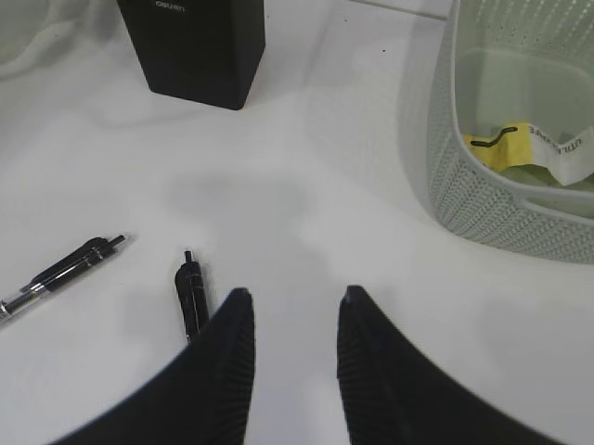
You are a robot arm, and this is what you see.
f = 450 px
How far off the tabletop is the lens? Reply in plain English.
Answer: The camera is 10.8 inches above the tabletop.
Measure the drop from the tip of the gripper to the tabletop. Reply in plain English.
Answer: The tool tip's height over the tabletop is 6.1 inches.
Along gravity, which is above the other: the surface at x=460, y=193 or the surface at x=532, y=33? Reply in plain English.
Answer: The one that's higher is the surface at x=460, y=193.
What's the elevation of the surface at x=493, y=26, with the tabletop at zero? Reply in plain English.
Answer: Relative to the tabletop, the height of the surface at x=493, y=26 is 0.8 inches.
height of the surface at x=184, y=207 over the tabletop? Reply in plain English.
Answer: Relative to the tabletop, the height of the surface at x=184, y=207 is 0.0 inches.
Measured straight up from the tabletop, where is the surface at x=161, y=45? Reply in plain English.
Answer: The surface at x=161, y=45 is 2.1 inches above the tabletop.
